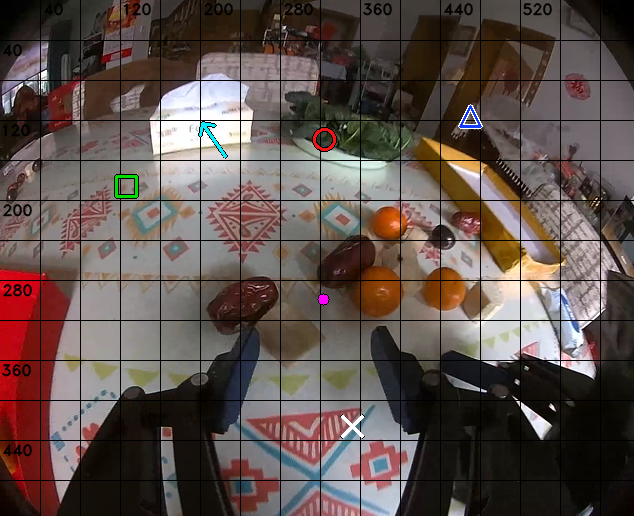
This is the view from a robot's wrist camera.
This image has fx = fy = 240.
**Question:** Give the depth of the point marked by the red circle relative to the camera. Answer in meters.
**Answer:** 0.287

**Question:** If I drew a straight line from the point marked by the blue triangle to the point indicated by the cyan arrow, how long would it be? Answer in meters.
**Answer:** 1.768

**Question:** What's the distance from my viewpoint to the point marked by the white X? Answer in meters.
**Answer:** 0.117

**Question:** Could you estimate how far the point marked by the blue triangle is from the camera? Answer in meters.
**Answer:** 1.191

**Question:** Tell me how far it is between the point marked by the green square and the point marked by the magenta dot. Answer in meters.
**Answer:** 0.243

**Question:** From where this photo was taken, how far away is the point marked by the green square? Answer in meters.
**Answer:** 0.199

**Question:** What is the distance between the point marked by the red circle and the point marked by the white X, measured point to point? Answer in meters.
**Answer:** 0.308

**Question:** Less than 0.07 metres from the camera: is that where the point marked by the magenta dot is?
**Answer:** No

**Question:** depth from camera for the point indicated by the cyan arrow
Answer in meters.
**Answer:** 0.238

